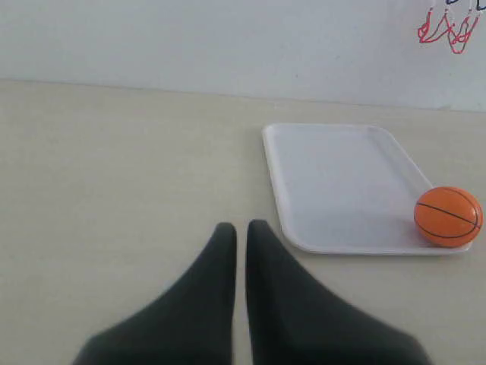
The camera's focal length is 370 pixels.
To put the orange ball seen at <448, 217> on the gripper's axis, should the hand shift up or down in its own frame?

down

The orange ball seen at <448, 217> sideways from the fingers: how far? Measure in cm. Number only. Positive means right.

19.9

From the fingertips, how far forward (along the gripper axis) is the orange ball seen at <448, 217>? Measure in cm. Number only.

22.5

